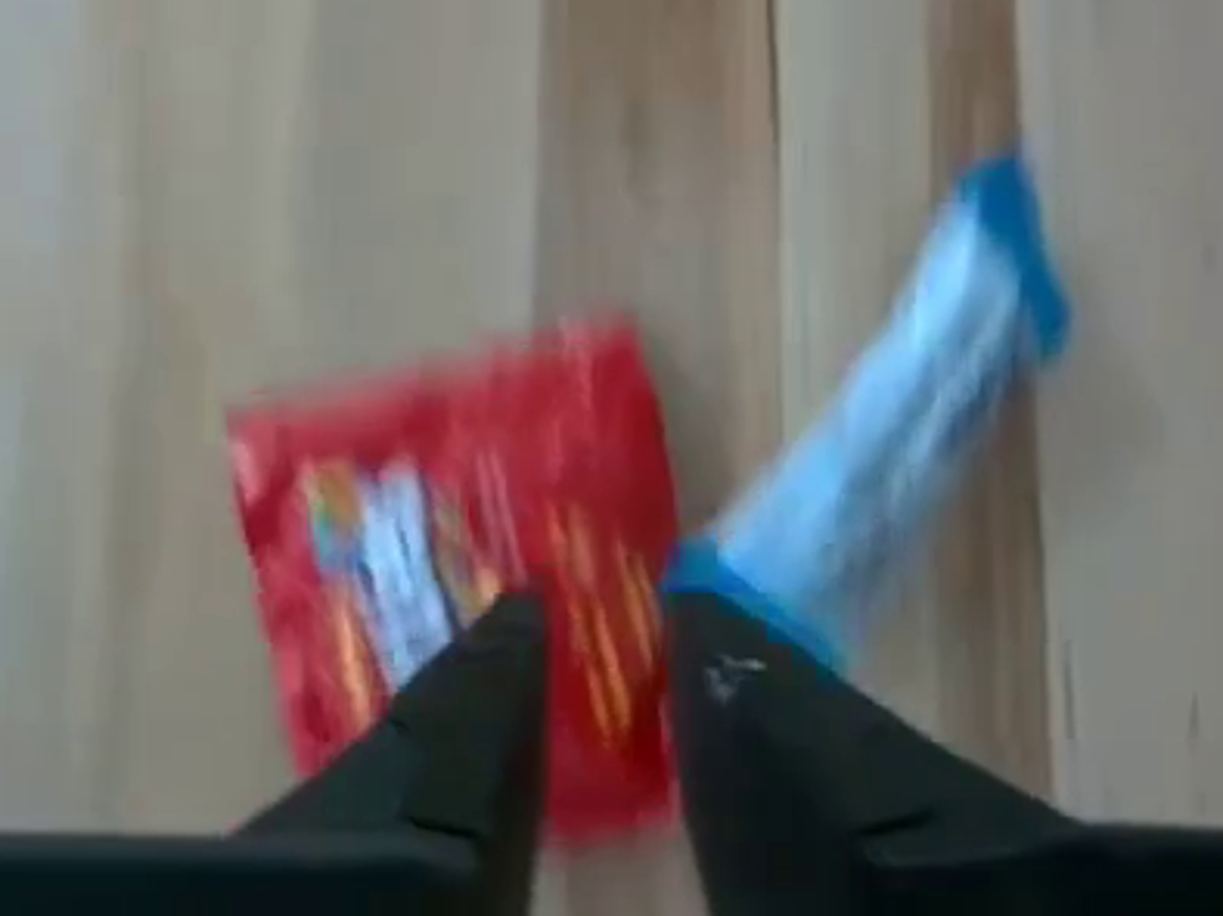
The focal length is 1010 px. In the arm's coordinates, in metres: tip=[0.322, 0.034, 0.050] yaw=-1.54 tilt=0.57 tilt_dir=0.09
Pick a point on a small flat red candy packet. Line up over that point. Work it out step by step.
Small flat red candy packet: at (460, 557)
Going straight down, the gripper lands at: (604, 655)
Gap right in the picture ≈ -0.022 m
Gap up in the picture ≈ 0.016 m
Picture right, in the arm's axes = (cos(yaw), sin(yaw)) = (cos(-1.54), sin(-1.54)) = (0.031, -1.000)
Picture up, in the arm's axes = (-sin(yaw), cos(yaw)) = (1.000, 0.031)
Move = gap right × picture right + gap up × picture up = -0.022 × (0.031, -1.000) + 0.016 × (1.000, 0.031) = (0.015, 0.022) m
New position = tip + move = (0.322, 0.034) + (0.015, 0.022) = (0.337, 0.056) m
Length of the move = √(0.015² + 0.022²) = 0.027 m
Lined up before the move (within 0.02 m)? 0.027 ≥ 0.02, so no
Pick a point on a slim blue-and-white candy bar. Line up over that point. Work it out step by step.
Slim blue-and-white candy bar: at (867, 423)
Going straight down, the gripper lands at: (604, 655)
Gap right in the picture ≈ 0.040 m
Gap up in the picture ≈ 0.033 m
Picture right, in the arm's axes = (cos(yaw), sin(yaw)) = (cos(-1.54), sin(-1.54)) = (0.031, -1.000)
Picture up, in the arm's axes = (-sin(yaw), cos(yaw)) = (1.000, 0.031)
Move = gap right × picture right + gap up × picture up = 0.040 × (0.031, -1.000) + 0.033 × (1.000, 0.031) = (0.034, -0.039) m
New position = tip + move = (0.322, 0.034) + (0.034, -0.039) = (0.356, -0.005) m
Length of the move = √(0.034² + (-0.039)²) = 0.052 m
Lined up before the move (within 0.02 m)? 0.052 ≥ 0.02, so no
